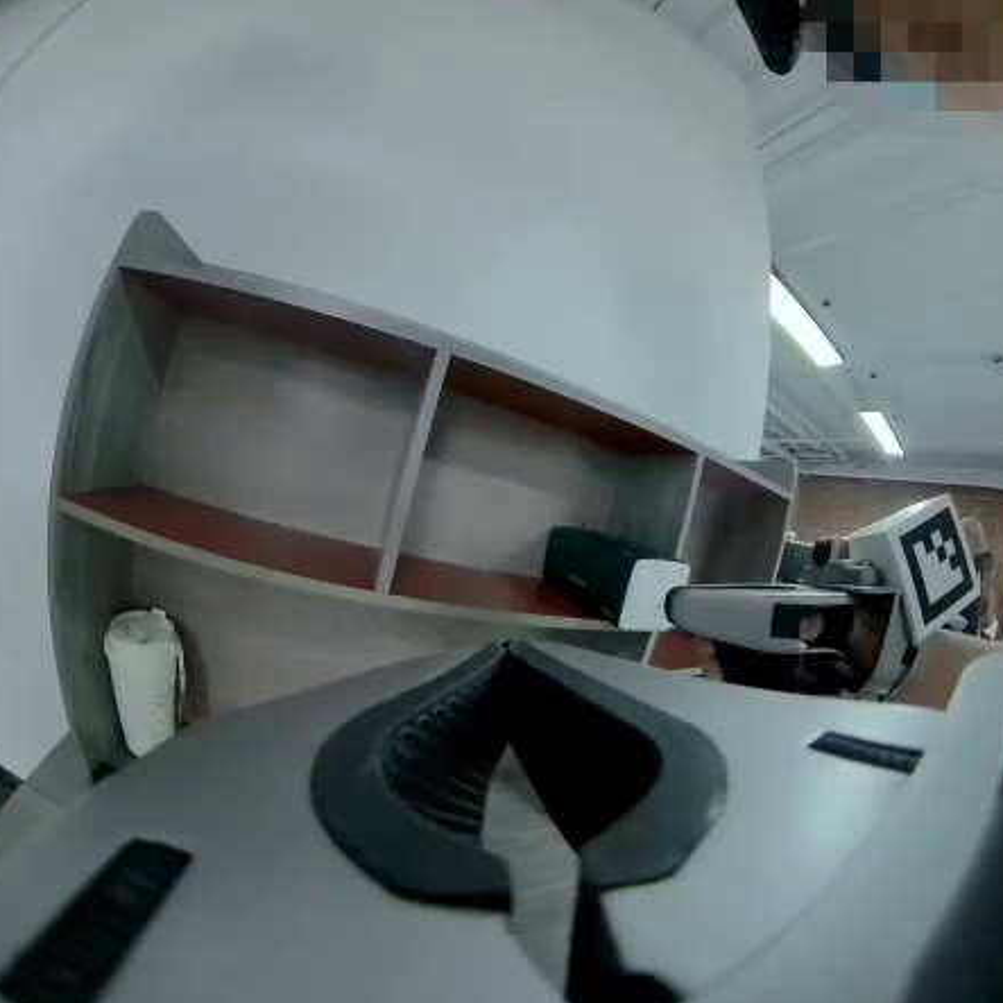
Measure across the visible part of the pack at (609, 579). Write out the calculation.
True span ~ 8.1 cm
Endpoints: (597, 612), (625, 540)
Apparent span = sqrt((625 - 597)**2 + (612 - 540)**2) = 77 px
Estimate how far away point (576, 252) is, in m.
0.435
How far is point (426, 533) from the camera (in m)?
0.406
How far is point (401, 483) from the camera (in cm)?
27.3
